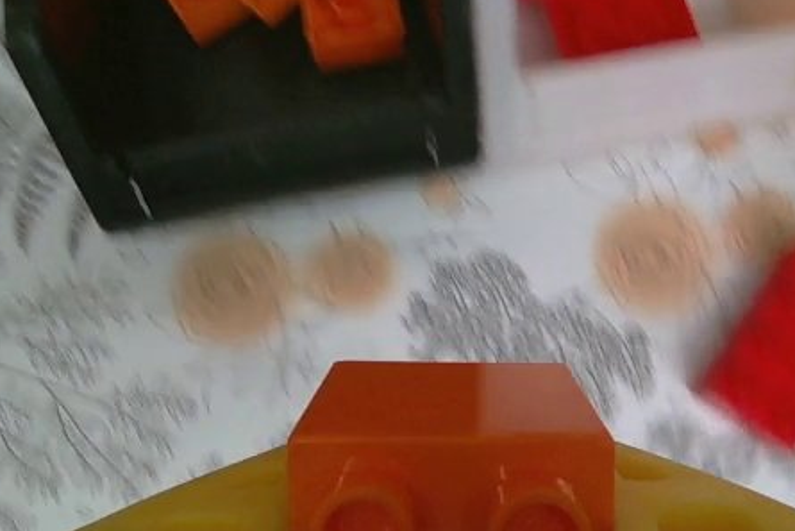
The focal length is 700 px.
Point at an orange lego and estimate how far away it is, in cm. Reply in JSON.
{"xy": [454, 483], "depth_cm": 6.8}
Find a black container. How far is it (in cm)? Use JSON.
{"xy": [208, 143], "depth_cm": 20.5}
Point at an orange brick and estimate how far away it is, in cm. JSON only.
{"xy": [351, 13], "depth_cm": 23.3}
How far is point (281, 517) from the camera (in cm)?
7.1
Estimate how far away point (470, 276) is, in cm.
24.2
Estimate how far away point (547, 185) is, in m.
0.250
